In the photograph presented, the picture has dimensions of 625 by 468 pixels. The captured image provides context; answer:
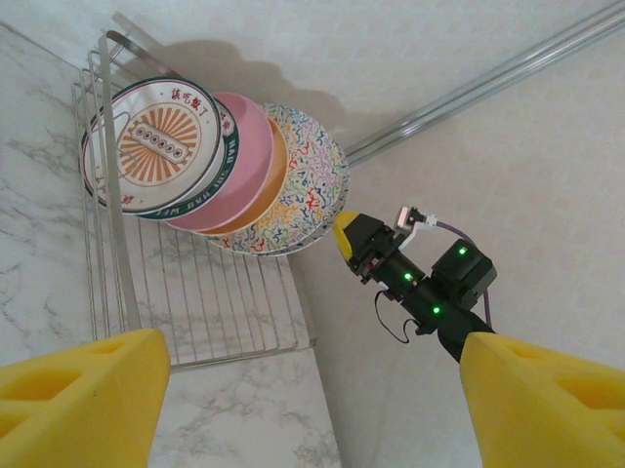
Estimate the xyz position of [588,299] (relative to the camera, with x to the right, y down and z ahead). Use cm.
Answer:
(45.5, 11.1, 62.1)

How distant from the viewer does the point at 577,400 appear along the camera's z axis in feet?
0.205

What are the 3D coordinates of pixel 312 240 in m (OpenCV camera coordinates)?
(0.001, 0.012, 0.564)

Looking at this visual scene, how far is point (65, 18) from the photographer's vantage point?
464 millimetres

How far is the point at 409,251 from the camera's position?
787mm

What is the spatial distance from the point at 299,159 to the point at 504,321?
0.460m

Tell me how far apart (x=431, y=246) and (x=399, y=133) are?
10.12 inches

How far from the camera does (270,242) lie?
542 millimetres

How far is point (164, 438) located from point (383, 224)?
0.372 meters

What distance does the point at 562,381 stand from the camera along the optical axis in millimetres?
69

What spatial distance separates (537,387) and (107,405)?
77mm

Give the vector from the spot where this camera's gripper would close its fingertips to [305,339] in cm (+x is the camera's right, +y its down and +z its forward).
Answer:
(-1.3, 18.6, 67.0)

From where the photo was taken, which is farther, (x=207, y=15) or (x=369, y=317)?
(x=369, y=317)

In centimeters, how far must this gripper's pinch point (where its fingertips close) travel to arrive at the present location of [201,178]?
35.9

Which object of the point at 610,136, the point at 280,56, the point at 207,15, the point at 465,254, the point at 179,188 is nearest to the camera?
the point at 179,188

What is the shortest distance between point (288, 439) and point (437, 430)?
0.918 feet

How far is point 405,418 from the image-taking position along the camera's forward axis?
2.353ft

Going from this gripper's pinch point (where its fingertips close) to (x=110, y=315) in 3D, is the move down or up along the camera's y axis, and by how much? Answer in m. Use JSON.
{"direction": "down", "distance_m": 0.064}

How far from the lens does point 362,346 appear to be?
2.593 ft

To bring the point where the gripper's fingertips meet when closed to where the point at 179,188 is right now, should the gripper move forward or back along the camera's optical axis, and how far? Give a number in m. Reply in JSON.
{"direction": "forward", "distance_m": 0.335}

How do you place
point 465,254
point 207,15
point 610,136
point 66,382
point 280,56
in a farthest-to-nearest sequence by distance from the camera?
point 610,136 > point 280,56 > point 207,15 > point 465,254 > point 66,382

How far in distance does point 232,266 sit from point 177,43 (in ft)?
1.153

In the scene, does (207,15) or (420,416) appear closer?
(207,15)

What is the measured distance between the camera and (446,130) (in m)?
0.805

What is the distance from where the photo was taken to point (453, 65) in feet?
2.340

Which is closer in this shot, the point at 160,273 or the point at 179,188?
the point at 179,188

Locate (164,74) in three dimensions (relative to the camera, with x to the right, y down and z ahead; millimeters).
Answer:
(-210, -226, 542)
